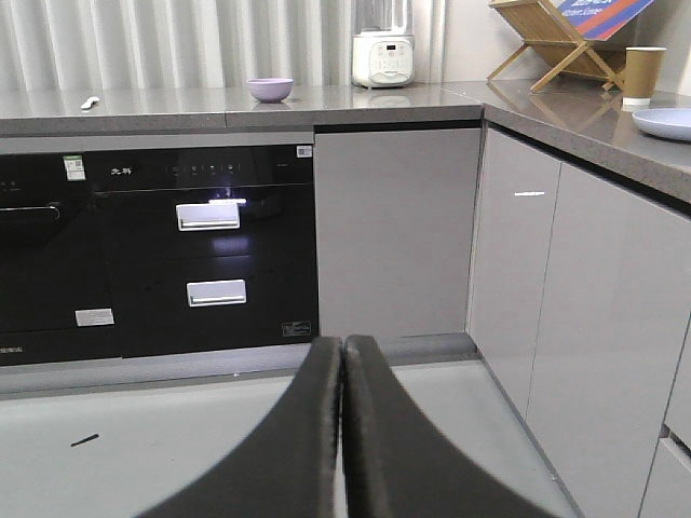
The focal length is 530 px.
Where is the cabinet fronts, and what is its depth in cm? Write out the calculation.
Location: (394, 227)
Opposite edges: (316, 235), (472, 232)
Span in the image = √((472 - 316)² + (235 - 232)²) = 156 px
Physical span ≈ 45.9 cm
Distance from the camera = focal length × physical span / span in the image = 530 × 45.9 / 156 = 155.9 cm
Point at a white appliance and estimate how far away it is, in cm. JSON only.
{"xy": [382, 49], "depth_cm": 174.8}
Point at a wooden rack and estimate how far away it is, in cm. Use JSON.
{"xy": [544, 44], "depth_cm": 176.4}
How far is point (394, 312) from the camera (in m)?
1.658
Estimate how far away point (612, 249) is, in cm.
90.3
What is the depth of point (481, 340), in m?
1.578
